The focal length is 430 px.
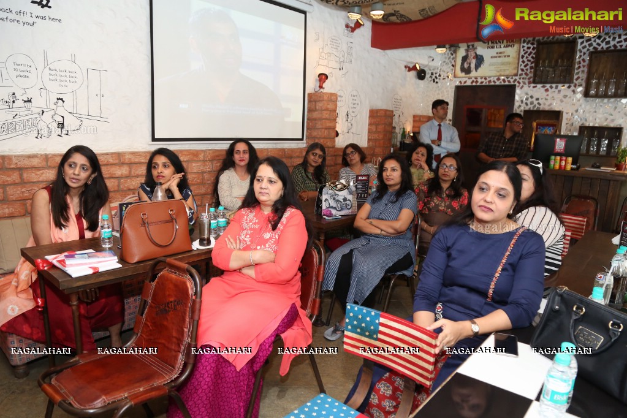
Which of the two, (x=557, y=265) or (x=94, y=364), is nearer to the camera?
(x=94, y=364)

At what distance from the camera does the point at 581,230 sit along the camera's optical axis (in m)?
3.46

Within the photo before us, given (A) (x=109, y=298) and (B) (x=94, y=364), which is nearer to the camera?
(B) (x=94, y=364)

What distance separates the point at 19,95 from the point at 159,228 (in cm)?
155

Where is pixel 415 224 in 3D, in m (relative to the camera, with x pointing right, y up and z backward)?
(0.85, -0.12, -3.61)

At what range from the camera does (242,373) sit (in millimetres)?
1942

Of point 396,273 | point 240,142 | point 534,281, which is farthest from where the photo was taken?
point 240,142

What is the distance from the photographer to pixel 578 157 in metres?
6.04

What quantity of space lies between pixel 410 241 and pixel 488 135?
4.74 meters

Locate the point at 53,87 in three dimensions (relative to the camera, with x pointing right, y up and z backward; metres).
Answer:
(-1.81, 0.84, -3.01)

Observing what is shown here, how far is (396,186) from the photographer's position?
3.43 m

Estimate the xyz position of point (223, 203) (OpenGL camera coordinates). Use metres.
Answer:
(-0.81, 0.05, -3.91)

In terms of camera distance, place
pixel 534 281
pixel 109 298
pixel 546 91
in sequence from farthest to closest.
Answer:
pixel 546 91, pixel 109 298, pixel 534 281

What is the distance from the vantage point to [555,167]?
5.57m

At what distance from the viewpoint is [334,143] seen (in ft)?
17.1

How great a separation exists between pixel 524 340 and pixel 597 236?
2010 mm

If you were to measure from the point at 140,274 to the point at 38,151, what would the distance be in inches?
59.4

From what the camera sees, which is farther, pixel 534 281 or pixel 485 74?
pixel 485 74

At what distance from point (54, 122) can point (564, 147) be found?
5615 millimetres

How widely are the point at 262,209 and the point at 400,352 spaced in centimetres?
123

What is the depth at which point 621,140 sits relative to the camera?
6.26 meters

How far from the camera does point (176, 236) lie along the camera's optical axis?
91.7 inches

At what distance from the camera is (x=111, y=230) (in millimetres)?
2387
